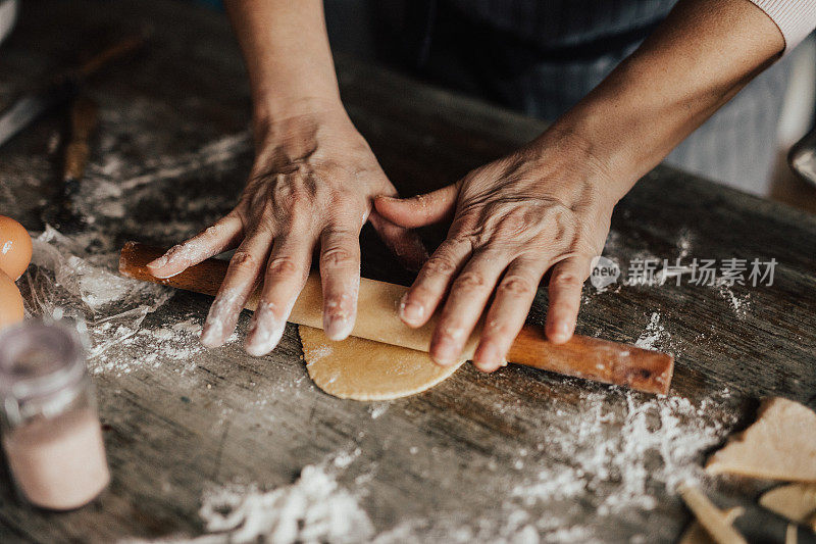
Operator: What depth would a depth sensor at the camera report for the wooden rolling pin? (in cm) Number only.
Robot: 49.2
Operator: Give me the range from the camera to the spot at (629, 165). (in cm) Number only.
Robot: 56.4
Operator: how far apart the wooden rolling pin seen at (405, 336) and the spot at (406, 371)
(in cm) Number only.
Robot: 2.2
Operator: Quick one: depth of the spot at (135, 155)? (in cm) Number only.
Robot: 68.8
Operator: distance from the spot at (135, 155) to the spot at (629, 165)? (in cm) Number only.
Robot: 42.3
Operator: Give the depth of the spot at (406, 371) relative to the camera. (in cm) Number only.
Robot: 48.8
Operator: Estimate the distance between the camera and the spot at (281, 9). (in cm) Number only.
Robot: 62.3
